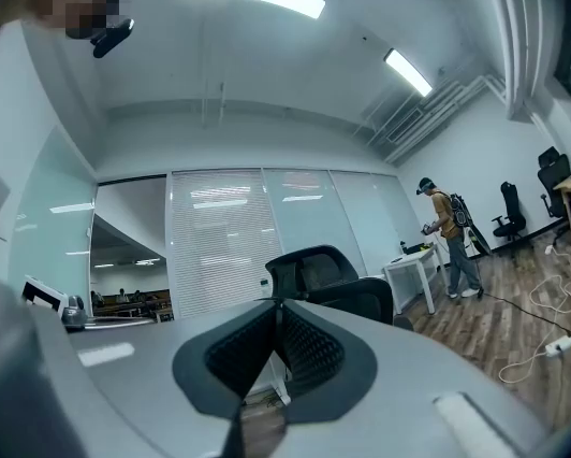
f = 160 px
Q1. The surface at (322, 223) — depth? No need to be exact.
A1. 198 centimetres

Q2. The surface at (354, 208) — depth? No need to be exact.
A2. 228 centimetres

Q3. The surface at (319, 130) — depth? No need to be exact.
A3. 265 centimetres

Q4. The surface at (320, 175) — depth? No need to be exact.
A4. 225 centimetres

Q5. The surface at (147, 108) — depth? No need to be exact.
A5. 146 centimetres

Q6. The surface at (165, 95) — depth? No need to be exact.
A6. 135 centimetres

